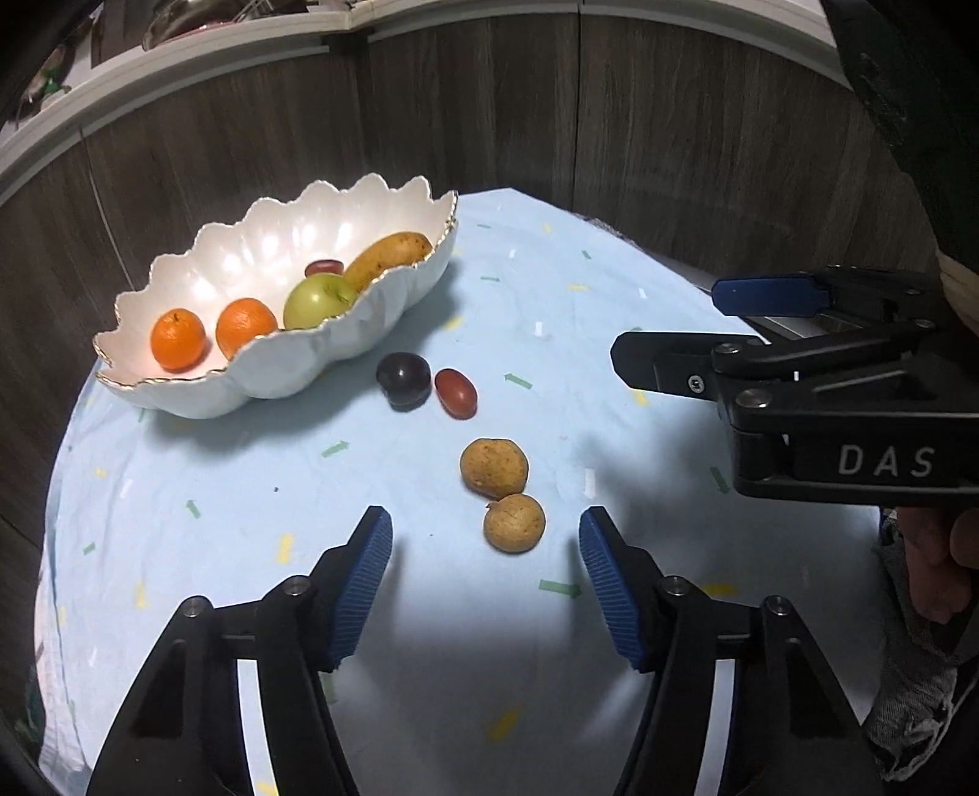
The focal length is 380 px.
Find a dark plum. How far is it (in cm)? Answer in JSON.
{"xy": [402, 380], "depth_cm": 18.1}
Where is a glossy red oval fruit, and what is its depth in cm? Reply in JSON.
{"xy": [456, 392], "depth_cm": 18.1}
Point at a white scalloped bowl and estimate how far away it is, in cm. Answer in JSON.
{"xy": [270, 343], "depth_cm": 12.9}
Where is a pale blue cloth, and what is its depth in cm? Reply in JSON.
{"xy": [202, 551], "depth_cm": 13.3}
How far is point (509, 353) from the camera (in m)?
0.214
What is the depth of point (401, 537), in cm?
14.4
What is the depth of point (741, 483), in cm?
5.5
